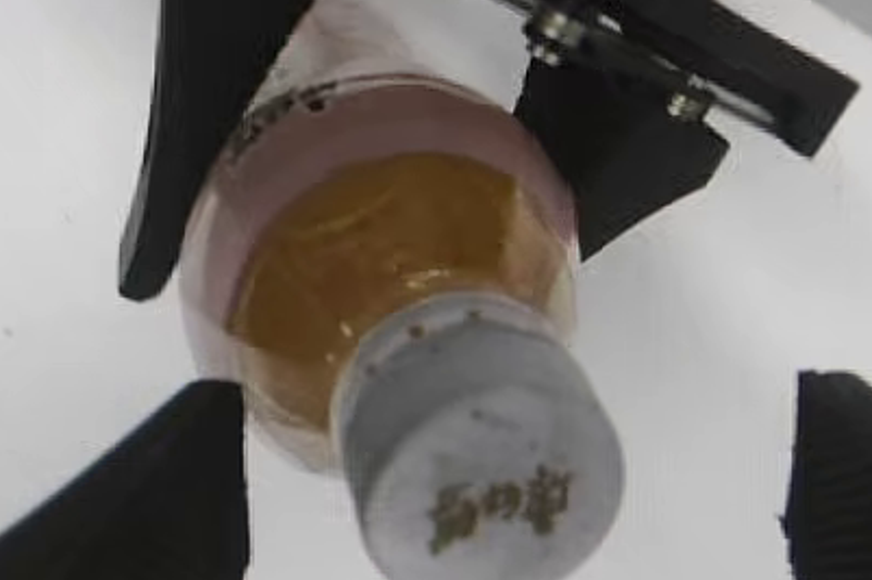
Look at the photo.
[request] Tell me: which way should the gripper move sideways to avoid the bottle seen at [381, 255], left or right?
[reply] right
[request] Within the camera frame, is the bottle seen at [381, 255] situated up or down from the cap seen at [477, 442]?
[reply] up
